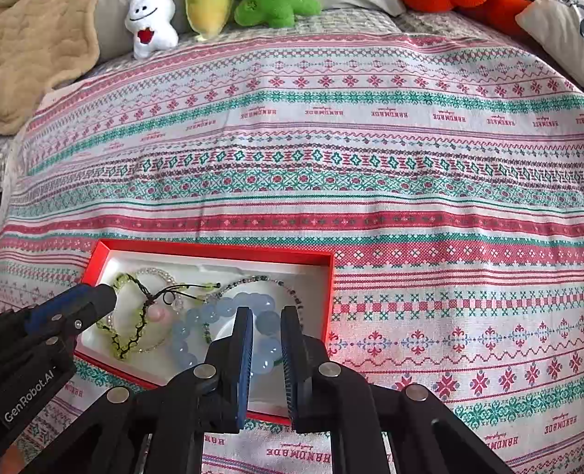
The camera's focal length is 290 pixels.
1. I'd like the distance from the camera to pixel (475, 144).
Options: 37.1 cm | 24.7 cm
24.7 cm
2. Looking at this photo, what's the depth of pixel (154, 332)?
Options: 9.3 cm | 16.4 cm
16.4 cm
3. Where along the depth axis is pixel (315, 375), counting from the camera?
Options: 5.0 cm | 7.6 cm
7.6 cm
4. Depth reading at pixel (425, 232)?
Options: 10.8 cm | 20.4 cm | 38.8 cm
20.4 cm
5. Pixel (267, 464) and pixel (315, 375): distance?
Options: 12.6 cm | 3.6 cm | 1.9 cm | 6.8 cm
12.6 cm
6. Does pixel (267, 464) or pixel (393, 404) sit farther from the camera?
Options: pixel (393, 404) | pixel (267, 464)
pixel (267, 464)
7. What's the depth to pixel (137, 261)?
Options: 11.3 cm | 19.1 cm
19.1 cm
